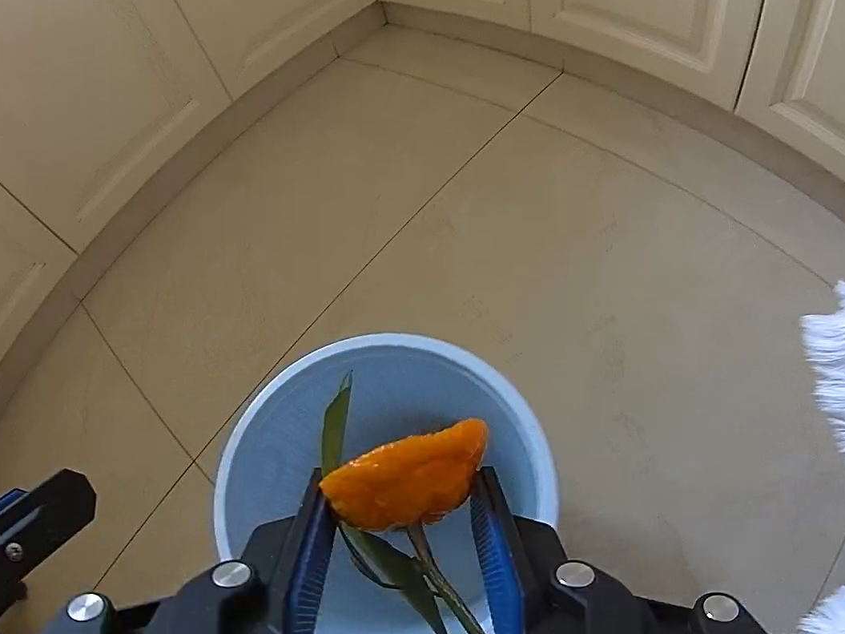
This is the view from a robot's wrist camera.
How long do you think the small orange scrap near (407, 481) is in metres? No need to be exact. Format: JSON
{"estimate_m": 0.03}
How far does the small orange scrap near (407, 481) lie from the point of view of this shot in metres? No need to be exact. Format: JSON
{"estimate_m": 0.10}
